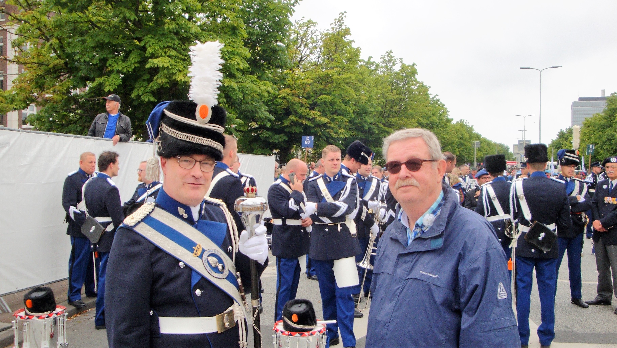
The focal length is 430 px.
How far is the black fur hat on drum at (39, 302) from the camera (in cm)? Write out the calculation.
Opposite edges: (24, 301), (55, 301)
Real span ≈ 28.1 cm
Span in the image = 55 − 24 = 31 px
Depth = focal length × real span ÷ span in the image = 430 × 28.1 ÷ 31 = 389.8 cm
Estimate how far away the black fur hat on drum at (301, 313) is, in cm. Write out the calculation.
Opposite edges: (282, 315), (315, 315)
Real span ≈ 24.3 cm
Span in the image = 315 − 282 = 33 px
Depth = focal length × real span ÷ span in the image = 430 × 24.3 ÷ 33 = 316.6 cm
